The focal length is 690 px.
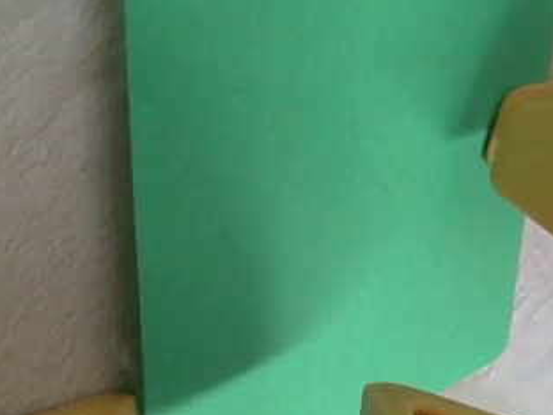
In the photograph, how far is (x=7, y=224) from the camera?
72 millimetres

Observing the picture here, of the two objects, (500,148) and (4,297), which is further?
(500,148)

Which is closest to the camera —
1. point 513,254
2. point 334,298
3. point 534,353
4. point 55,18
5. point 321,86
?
point 55,18

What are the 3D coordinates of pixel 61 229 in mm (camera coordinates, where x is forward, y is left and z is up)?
(77, 24, -2)

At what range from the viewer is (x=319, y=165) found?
10.1cm

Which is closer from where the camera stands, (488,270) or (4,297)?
(4,297)

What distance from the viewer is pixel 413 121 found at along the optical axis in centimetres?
11.3

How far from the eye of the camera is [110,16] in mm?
71

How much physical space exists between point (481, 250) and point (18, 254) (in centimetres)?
10.0

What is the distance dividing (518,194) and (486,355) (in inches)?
2.48

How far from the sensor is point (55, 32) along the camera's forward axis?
67 millimetres

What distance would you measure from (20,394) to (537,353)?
15.2 cm

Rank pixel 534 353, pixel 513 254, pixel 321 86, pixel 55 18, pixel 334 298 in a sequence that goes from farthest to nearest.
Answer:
pixel 534 353 → pixel 513 254 → pixel 334 298 → pixel 321 86 → pixel 55 18

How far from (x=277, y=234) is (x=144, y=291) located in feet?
0.074

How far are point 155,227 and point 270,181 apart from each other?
0.019m

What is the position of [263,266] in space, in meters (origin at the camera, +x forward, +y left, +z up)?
(0.101, 0.002, -0.008)

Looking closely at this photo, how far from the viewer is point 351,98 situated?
10.1 centimetres

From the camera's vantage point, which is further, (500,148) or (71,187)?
(500,148)

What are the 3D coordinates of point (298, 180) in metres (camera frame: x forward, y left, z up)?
(0.099, -0.003, 0.004)

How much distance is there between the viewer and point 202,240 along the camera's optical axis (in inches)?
3.57

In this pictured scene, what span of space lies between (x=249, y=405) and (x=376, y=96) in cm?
5.2

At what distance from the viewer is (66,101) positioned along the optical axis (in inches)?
2.80

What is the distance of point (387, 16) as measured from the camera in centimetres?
10.0
